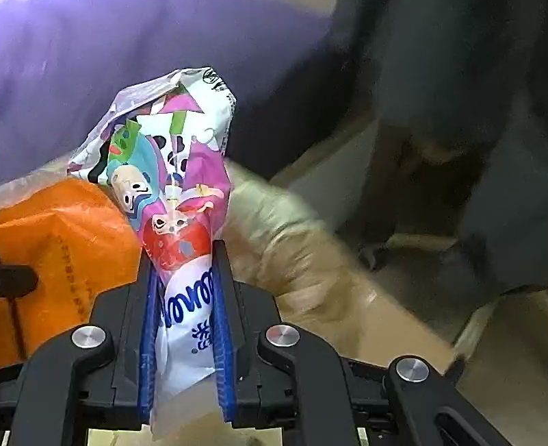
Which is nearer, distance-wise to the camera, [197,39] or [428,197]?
[197,39]

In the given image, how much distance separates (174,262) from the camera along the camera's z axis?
99mm

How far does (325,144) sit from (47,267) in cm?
56.2

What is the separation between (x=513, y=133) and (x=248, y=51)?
31.5 cm

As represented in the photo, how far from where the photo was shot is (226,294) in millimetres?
94

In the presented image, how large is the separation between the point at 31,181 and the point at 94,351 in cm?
20.8

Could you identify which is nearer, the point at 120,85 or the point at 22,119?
the point at 22,119

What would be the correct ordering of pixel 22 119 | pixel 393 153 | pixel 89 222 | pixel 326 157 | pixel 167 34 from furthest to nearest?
pixel 393 153
pixel 326 157
pixel 167 34
pixel 22 119
pixel 89 222

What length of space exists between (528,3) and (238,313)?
0.41m

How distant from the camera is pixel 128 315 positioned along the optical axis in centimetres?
8.7

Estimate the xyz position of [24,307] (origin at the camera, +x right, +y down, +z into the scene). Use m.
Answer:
(-0.115, 0.045, 0.174)

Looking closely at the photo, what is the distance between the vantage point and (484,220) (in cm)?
38.9

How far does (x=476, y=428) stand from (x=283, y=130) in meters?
0.49

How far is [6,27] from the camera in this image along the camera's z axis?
0.53m

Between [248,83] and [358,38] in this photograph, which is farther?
[358,38]

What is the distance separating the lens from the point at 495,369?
714 mm

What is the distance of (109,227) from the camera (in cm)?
18.4

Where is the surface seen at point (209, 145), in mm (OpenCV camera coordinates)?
(-17, -20, 109)

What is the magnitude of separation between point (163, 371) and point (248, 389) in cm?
3.2

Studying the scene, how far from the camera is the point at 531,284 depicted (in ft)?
1.21

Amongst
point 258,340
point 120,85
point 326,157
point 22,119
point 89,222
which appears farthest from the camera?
point 326,157

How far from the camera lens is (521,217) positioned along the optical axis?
34.4 cm

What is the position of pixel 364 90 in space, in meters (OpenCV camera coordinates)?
(0.168, -0.226, 0.713)
